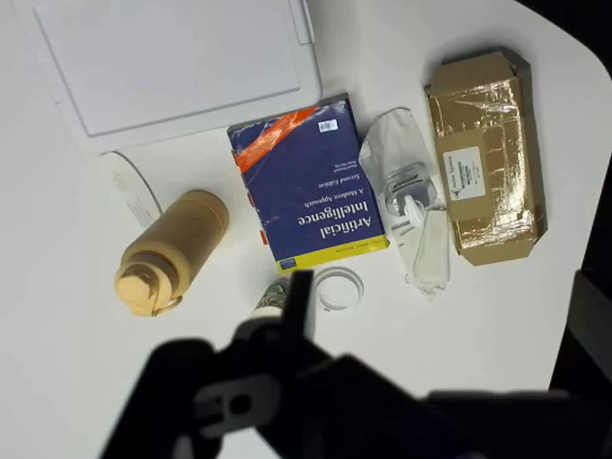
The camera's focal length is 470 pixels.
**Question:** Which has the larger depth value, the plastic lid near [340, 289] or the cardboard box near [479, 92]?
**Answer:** the plastic lid

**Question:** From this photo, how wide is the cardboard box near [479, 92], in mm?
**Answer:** about 152mm

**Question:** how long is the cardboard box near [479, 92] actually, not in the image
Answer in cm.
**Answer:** about 30.9cm

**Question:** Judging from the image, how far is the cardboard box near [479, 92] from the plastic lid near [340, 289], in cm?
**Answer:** about 38.8cm

